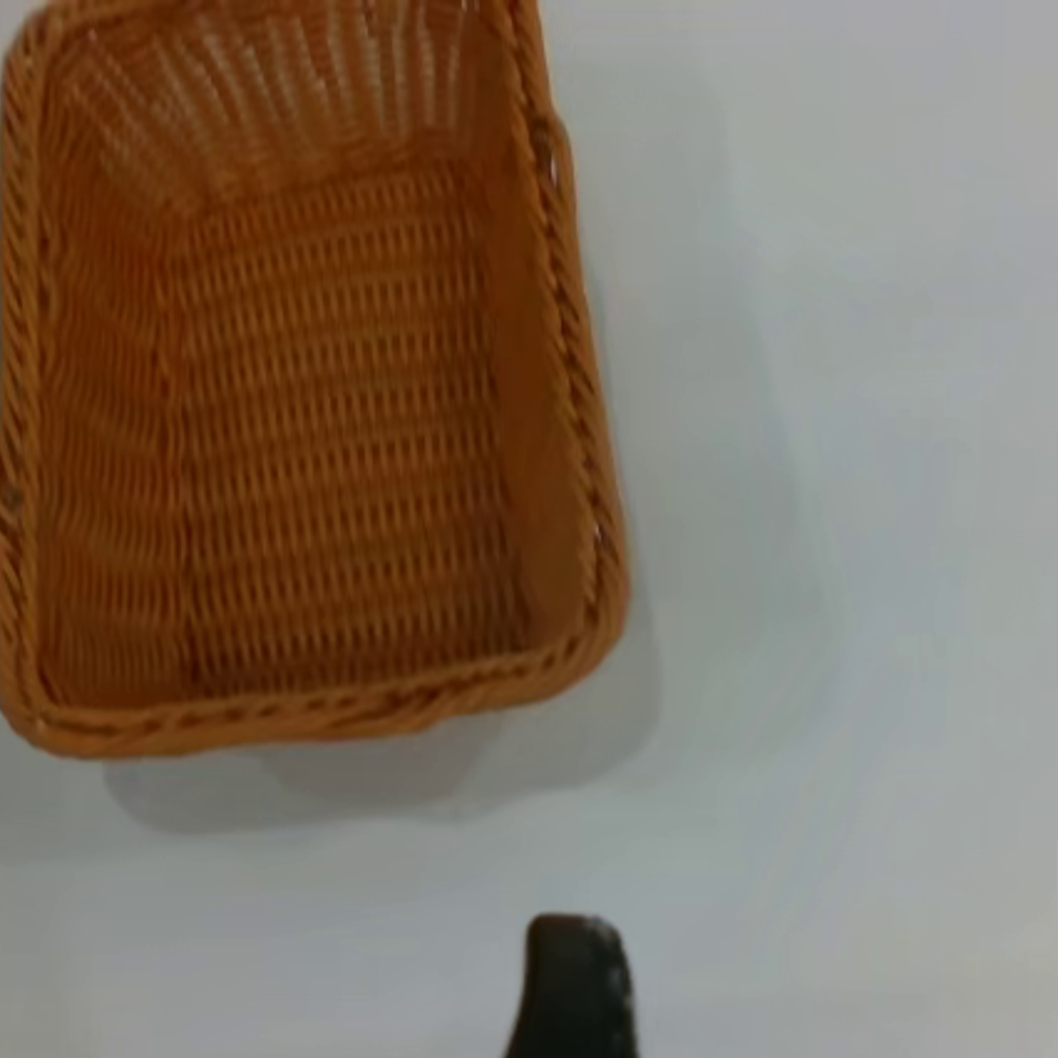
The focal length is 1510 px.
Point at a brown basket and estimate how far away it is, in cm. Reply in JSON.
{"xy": [301, 497], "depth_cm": 56.8}
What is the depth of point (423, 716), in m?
0.429
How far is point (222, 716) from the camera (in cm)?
44.8
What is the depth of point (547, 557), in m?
0.498
